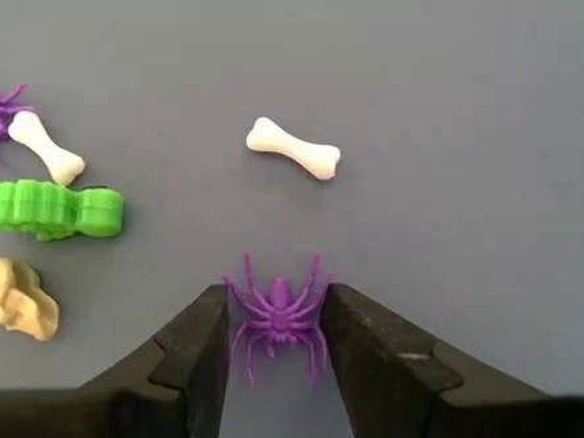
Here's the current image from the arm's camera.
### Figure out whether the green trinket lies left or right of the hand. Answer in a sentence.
Horizontally, the green trinket is offset from the gripper to the left.

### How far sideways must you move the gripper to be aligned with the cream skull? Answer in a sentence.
For the fingers to line up with the cream skull, the hand should shift 0.062 m to the left.

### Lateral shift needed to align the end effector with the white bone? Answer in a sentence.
Laterally, the white bone lies away from the gripper tips by 0.003 m to the right.

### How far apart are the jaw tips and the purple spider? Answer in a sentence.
Distance from the claw tips to the purple spider is estimated at 0.006 m.

